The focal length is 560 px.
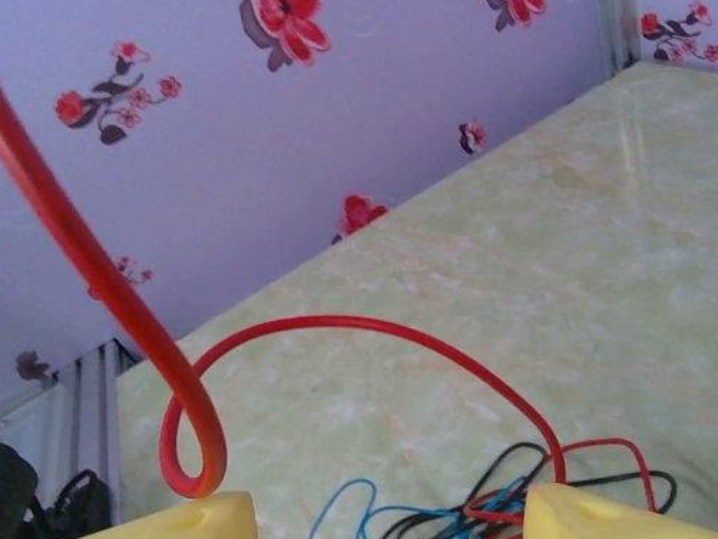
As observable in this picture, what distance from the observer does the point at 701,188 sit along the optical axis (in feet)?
1.483

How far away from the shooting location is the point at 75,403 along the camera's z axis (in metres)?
0.576

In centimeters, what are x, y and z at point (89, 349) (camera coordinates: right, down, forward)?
(-30.9, 9.2, 64.6)

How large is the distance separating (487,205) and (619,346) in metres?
0.229

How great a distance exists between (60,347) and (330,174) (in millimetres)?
364

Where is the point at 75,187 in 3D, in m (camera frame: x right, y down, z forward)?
(-0.285, -0.082, 0.574)

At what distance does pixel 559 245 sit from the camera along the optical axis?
0.467 meters

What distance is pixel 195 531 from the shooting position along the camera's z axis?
0.246 feet

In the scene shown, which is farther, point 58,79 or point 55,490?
point 58,79

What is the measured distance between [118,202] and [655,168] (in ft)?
1.734

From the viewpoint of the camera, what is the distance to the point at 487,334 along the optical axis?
42.2 centimetres

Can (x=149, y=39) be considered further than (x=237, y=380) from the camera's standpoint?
Yes

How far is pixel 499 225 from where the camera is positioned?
524 mm

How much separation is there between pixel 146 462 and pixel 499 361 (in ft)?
0.990

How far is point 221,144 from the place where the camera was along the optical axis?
23.94 inches

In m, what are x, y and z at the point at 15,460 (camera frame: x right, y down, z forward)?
(-0.210, 0.117, 0.340)

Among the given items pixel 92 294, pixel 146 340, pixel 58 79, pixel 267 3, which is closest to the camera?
pixel 146 340

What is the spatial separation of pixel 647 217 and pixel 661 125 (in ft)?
0.496

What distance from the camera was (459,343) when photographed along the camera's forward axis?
426mm

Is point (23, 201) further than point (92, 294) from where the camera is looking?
No

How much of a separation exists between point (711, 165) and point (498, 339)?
250mm

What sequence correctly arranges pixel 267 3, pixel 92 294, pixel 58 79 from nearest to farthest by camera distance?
pixel 58 79, pixel 267 3, pixel 92 294

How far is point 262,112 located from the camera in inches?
24.03
